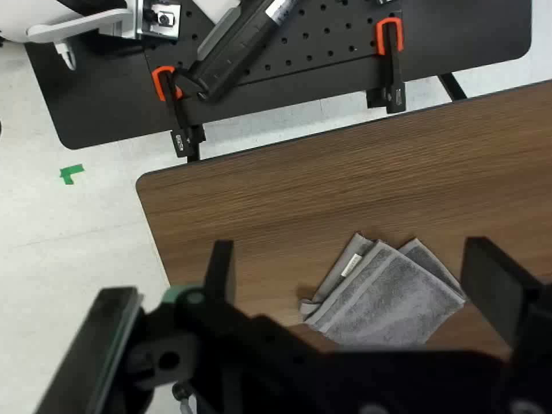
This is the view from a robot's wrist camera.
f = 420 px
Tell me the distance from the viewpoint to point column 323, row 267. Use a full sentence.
The camera sees point column 323, row 267 at a depth of 63.6 cm.
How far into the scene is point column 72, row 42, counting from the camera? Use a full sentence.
Seen from the camera, point column 72, row 42 lies at a depth of 52.6 cm.
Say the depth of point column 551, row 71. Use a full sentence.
The estimated depth of point column 551, row 71 from the camera is 122.8 cm.
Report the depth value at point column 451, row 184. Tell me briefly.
Point column 451, row 184 is at a depth of 58.7 cm.
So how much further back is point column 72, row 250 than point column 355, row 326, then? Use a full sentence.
Relative to the camera, point column 72, row 250 is deeper than point column 355, row 326 by 75.6 cm.
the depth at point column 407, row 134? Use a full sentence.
In this image, the depth of point column 407, row 134 is roughly 56.2 cm.
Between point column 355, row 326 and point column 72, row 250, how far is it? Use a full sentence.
The estimated distance from point column 355, row 326 to point column 72, row 250 is 111.0 cm.
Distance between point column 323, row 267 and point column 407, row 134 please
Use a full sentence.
The real-world distance between point column 323, row 267 and point column 407, row 134 is approximately 22.7 cm.
